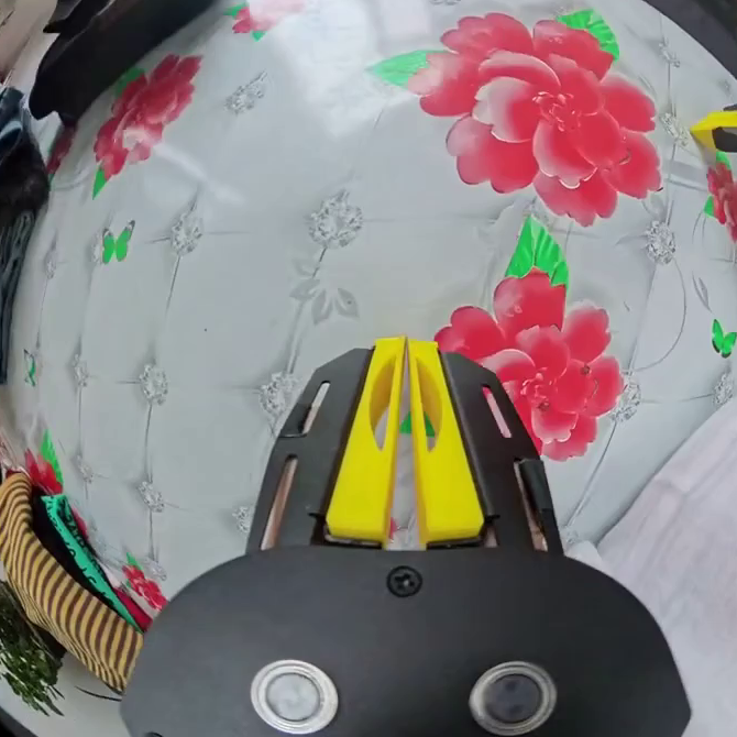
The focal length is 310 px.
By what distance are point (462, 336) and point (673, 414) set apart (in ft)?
0.68

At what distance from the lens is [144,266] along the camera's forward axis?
237mm

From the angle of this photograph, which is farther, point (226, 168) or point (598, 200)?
point (226, 168)

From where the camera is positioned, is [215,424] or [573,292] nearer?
[573,292]

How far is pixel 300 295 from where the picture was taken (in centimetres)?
21.7

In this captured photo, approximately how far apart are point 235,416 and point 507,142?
11.79 inches

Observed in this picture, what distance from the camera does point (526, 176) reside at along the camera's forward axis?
17.7 centimetres

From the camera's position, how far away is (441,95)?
17.6cm

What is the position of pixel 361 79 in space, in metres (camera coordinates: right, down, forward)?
(-0.015, -0.232, 0.184)

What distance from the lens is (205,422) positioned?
24.7 cm

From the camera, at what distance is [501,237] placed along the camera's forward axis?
188 millimetres

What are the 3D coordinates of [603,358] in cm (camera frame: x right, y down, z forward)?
(17.5, -0.5, 18.9)

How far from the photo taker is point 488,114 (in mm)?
173

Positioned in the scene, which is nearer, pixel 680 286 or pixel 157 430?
pixel 680 286

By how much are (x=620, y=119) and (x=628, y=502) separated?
34.1cm

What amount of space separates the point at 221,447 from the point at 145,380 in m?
0.10

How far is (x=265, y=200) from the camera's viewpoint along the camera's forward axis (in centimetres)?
21.0

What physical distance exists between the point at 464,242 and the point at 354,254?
0.08 metres

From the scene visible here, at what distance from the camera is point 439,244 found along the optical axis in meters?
0.20

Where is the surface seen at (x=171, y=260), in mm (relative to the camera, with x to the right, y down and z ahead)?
(-174, -88, 231)

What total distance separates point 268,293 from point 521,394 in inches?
7.80
